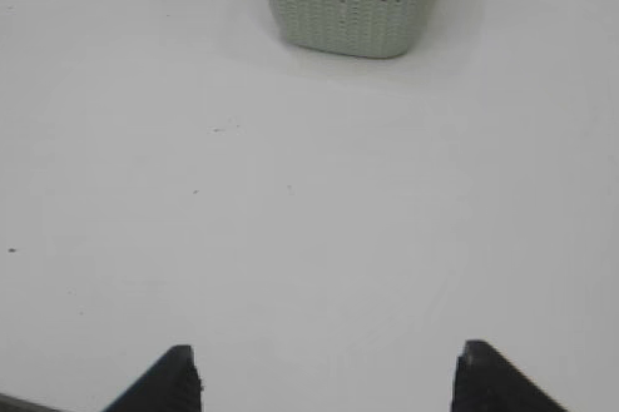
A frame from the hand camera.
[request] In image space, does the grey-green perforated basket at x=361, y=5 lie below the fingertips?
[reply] No.
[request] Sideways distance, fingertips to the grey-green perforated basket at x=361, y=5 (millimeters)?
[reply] Something like 38mm to the right.
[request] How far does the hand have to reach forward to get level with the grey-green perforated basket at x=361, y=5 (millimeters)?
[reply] Close to 412mm.
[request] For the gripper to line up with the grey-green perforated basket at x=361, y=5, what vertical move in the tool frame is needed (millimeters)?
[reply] Should be 35mm up.
